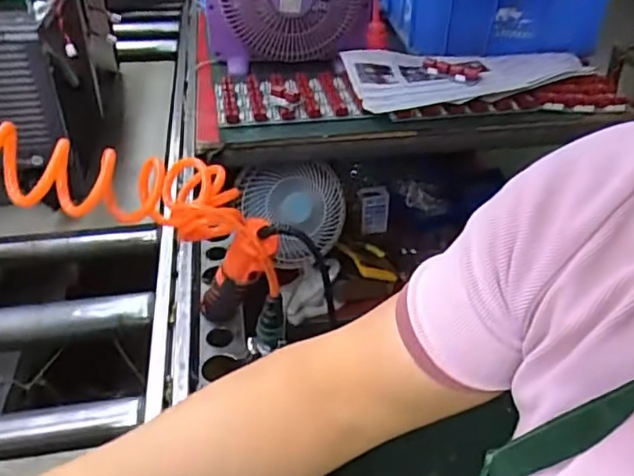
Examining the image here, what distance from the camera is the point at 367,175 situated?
1458 millimetres

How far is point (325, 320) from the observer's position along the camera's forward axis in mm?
1168

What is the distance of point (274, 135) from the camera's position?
927 millimetres

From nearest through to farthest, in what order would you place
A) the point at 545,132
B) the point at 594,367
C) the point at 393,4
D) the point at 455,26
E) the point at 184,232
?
1. the point at 594,367
2. the point at 184,232
3. the point at 545,132
4. the point at 455,26
5. the point at 393,4

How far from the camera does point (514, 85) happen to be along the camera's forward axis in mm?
1011

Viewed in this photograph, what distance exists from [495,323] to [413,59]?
0.898 m

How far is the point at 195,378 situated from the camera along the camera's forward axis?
60.0 centimetres

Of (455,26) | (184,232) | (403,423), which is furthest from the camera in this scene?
(455,26)

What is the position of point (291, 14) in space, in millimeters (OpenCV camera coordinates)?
(-45, -402, 1029)

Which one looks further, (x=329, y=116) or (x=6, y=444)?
(x=329, y=116)

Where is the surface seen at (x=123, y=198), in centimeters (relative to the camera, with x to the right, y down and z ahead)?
(-33.8, -6.9, 102.1)

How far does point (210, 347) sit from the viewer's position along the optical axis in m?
0.644

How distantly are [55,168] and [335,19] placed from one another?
0.740 metres

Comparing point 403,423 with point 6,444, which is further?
point 6,444

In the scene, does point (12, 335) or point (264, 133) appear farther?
point (264, 133)

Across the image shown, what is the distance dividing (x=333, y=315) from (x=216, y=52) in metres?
0.560

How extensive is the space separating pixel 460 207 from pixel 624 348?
1.130m

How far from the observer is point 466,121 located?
984 millimetres

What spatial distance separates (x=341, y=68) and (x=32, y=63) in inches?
22.02

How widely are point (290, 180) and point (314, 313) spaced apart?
289 millimetres

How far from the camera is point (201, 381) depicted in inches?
23.68

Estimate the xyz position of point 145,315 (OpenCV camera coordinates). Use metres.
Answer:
(-0.201, 0.090, 0.695)

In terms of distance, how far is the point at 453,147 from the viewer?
1.011m
